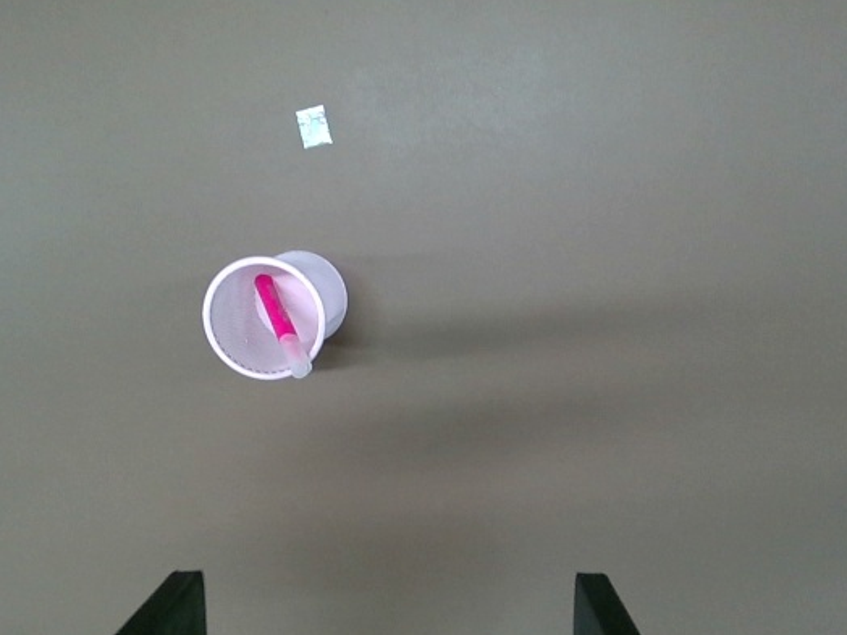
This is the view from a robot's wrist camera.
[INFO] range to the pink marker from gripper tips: 33.4 cm
